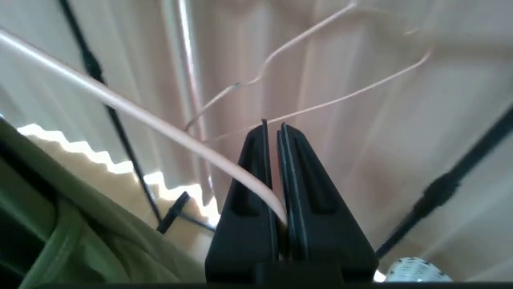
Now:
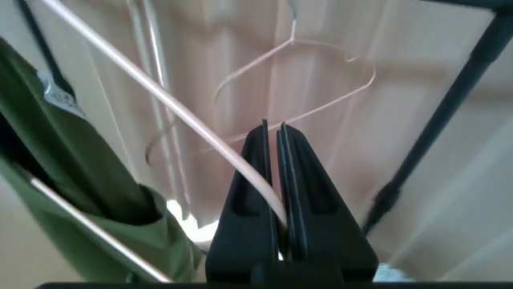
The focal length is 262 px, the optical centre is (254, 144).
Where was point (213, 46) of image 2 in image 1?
[247, 20]
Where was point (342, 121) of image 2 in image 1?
[384, 105]
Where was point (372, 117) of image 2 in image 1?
[419, 101]
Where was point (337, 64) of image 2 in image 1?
[385, 40]
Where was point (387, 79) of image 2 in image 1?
[443, 58]
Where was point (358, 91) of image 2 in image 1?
[407, 71]
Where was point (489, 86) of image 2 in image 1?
out of view
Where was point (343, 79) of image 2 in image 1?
[391, 57]
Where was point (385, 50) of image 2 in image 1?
[445, 22]
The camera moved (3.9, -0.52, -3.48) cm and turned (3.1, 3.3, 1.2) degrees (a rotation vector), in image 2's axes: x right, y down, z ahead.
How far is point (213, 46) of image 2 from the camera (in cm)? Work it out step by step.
Same point in image 1: (247, 20)
Lens distortion: small
With the camera's turn undone = (247, 20) rotated by (-3.1, -3.3, -1.2) degrees = (230, 37)
Parallax in x = 230 - 213 = 17 px
Pixels from centre = 230 - 254 = -24 px
Depth = (focal length * move right - pixels from centre * move ahead) / parallax = (262 * 3.9 - (-24) * (-3.48)) / 17 = (1021.8 - 83.52) / 17 = 938.28 / 17 = 55.2 cm
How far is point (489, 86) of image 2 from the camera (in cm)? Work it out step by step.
Same point in image 1: out of view, so can't triangulate
Depth: about 49.0 cm
